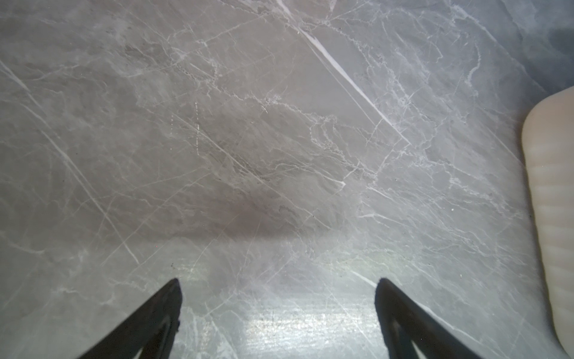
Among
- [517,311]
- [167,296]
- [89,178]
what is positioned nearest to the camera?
[167,296]

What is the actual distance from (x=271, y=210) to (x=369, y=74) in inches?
5.47

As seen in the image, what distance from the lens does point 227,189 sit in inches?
6.06

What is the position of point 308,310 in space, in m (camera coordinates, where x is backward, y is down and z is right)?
(-0.150, 0.094, 0.019)

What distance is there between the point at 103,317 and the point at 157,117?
0.14m

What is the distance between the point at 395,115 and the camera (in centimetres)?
17.4

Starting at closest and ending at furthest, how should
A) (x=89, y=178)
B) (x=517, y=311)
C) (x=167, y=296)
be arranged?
(x=167, y=296), (x=89, y=178), (x=517, y=311)

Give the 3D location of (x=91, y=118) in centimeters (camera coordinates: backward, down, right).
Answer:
(-15.0, -4.1, -14.4)

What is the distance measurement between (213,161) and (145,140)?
2.07 inches

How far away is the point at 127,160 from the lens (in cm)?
15.0

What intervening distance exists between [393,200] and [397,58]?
0.12 m

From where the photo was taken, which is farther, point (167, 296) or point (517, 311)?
point (517, 311)

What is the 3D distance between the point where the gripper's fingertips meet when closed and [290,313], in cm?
7.0

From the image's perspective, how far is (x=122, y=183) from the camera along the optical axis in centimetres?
14.8

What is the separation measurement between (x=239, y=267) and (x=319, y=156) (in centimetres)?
10.1

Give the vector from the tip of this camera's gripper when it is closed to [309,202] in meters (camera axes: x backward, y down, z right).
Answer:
(-0.064, -0.031, 0.020)

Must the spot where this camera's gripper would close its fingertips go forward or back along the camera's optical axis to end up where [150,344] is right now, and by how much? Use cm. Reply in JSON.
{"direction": "back", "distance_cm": 1.8}

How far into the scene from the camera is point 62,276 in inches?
5.43

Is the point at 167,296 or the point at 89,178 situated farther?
the point at 89,178

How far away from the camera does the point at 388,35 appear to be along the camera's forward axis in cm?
18.1

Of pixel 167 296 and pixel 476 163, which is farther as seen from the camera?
pixel 476 163

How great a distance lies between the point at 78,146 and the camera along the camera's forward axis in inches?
5.81

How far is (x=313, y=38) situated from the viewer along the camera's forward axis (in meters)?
0.17

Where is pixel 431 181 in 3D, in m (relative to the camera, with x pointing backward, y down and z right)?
(-0.171, 0.004, 0.126)

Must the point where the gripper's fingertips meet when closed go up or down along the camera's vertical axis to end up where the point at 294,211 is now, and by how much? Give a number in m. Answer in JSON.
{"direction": "up", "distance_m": 0.025}

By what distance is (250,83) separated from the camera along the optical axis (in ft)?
0.54

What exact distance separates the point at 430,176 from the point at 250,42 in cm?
18.5
